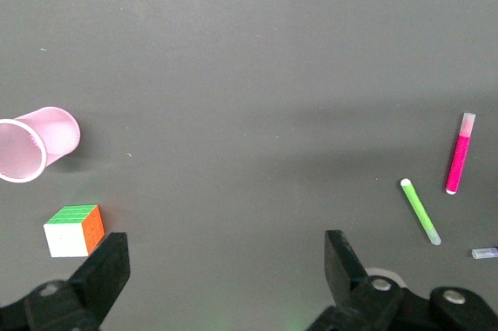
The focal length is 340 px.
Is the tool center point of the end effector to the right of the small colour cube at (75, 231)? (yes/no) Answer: Yes
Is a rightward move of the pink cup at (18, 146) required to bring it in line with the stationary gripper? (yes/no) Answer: Yes
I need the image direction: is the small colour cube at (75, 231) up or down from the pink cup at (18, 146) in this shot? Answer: down
